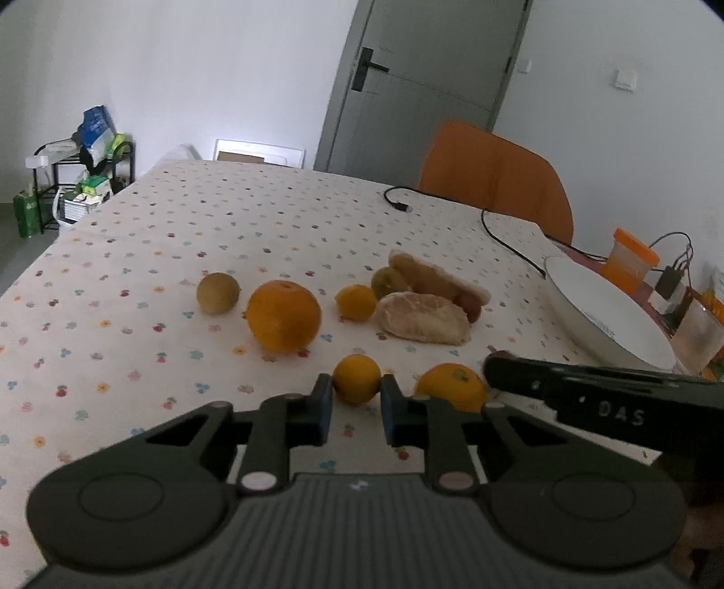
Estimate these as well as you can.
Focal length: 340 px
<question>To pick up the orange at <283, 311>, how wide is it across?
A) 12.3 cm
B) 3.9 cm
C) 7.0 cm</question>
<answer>B</answer>
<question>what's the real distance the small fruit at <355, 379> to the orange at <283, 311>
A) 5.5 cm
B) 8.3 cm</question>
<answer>A</answer>
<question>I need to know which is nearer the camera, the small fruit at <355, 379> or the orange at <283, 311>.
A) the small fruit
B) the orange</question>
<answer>A</answer>
